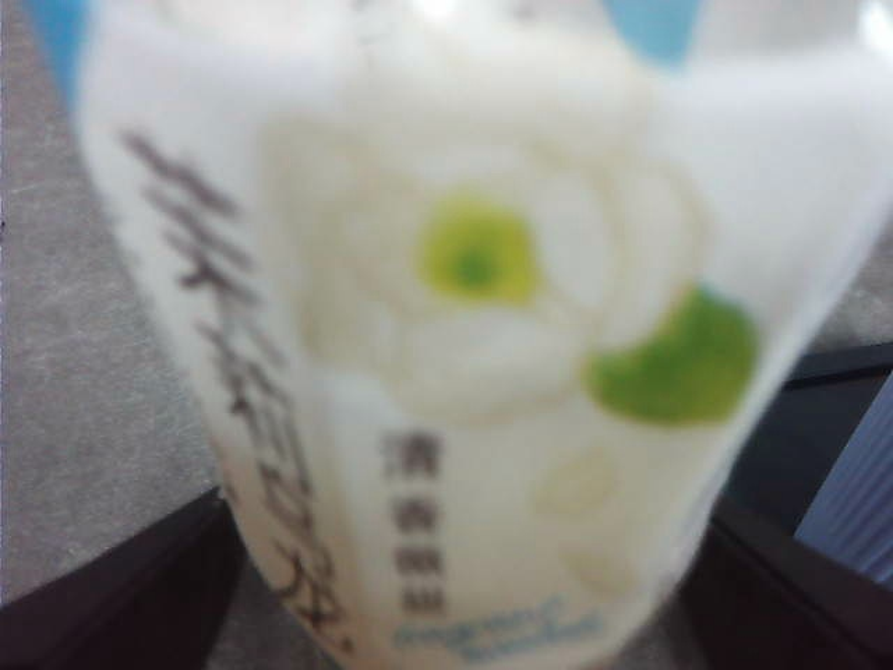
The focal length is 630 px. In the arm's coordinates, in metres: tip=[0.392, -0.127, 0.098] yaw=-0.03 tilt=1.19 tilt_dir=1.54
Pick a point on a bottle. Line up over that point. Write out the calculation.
Bottle: pixel (475, 351)
Spot straight below the gripper: (461, 511)
Error right in the picture ≈ 0.004 m
Error up in the picture ≈ 0.059 m
Picture right, in the arm's axes = (cos(yaw), sin(yaw)) = (cos(-0.03), sin(-0.03)) = (1.000, -0.030)
Picture up, in the arm's axes = (-sin(yaw), cos(yaw)) = (0.030, 1.000)
Move = error right × picture right + error up × picture up = 0.004 × (1.000, -0.030) + 0.059 × (0.030, 1.000) = (0.006, 0.059) m
Target = tip + move = (0.392, -0.127) + (0.006, 0.059) = (0.398, -0.068) m
Length of the move = √(0.006² + 0.059²) = 0.059 m
Lined up already (within 0.02 m)? 0.059 ≥ 0.02, so no
